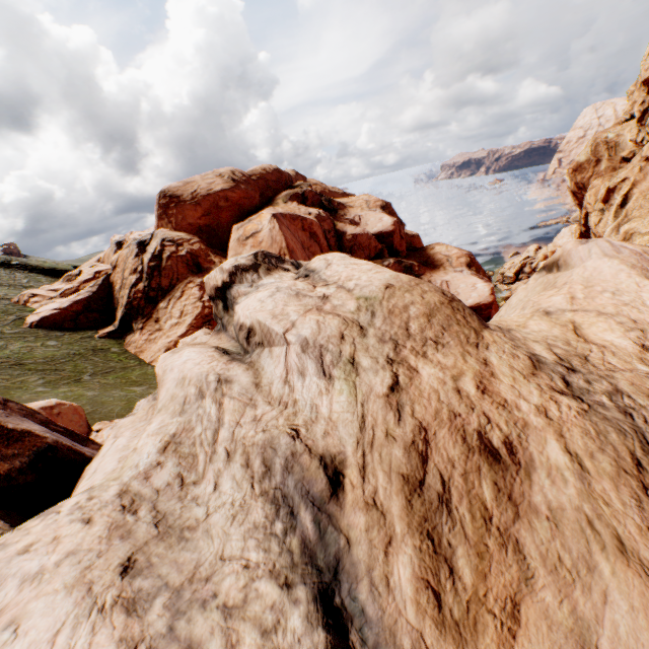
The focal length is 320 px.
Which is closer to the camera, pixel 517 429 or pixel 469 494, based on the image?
pixel 469 494

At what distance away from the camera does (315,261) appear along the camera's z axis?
376 centimetres

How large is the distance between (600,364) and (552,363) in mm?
353

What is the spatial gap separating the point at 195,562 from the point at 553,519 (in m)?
1.62

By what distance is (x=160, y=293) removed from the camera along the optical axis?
114 feet

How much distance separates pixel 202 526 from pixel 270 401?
0.79 metres

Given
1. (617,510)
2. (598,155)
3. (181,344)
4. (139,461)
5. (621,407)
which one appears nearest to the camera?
(617,510)

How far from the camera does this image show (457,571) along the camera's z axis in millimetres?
1349

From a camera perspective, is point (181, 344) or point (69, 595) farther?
point (181, 344)

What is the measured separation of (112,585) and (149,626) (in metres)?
0.24

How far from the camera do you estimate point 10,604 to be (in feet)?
4.15

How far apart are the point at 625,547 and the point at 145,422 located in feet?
13.2

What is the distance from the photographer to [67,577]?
134cm

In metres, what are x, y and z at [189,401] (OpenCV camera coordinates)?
(-1.02, 0.57, 2.43)

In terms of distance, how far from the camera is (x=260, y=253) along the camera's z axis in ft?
14.0

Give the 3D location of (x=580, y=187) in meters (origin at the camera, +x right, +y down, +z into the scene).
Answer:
(34.37, -18.45, 43.56)

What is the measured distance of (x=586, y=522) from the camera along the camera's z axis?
1.36 m

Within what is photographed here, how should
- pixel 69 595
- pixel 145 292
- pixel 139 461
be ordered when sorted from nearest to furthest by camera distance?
pixel 69 595, pixel 139 461, pixel 145 292

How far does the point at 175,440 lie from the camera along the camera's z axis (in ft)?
7.19

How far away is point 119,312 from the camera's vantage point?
35.2 meters

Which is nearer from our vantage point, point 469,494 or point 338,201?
point 469,494

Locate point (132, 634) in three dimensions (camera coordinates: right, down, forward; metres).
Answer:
(-0.69, 1.11, 1.17)

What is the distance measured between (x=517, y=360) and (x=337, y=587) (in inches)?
63.2
